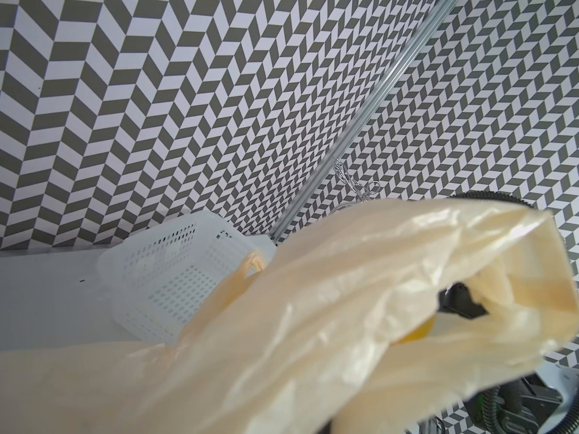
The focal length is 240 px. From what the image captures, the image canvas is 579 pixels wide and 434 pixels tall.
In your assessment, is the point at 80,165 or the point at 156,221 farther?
the point at 156,221

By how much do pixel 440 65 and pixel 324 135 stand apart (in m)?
0.35

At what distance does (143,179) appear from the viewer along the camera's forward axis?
45.1 centimetres

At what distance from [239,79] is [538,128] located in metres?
0.67

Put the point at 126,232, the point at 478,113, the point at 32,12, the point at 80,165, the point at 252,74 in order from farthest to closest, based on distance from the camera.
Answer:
the point at 478,113 → the point at 126,232 → the point at 252,74 → the point at 80,165 → the point at 32,12

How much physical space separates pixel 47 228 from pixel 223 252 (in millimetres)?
284

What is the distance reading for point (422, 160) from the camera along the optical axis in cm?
65.6

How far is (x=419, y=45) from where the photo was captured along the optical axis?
0.64 m

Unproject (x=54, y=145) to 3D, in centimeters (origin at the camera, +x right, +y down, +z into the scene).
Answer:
(-29.1, -8.3, 34.5)

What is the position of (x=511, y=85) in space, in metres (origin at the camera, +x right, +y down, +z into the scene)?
(0.539, -0.300, 0.551)

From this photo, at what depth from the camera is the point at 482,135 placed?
581 mm

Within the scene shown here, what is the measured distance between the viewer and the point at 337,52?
20.45 inches

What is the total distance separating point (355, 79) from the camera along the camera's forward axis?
2.045 feet

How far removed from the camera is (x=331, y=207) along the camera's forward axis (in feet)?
2.65

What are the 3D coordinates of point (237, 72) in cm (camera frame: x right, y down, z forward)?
(-8.0, -21.9, 41.8)

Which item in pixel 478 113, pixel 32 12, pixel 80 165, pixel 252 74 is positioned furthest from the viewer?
pixel 478 113

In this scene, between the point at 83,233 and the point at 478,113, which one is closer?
the point at 83,233

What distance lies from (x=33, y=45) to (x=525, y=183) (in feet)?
2.83

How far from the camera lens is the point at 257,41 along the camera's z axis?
403 mm

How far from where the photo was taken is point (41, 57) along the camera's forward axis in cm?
28.8

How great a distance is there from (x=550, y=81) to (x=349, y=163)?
19.67 inches

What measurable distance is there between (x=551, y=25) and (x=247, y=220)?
87.2cm

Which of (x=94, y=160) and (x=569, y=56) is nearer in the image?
(x=94, y=160)
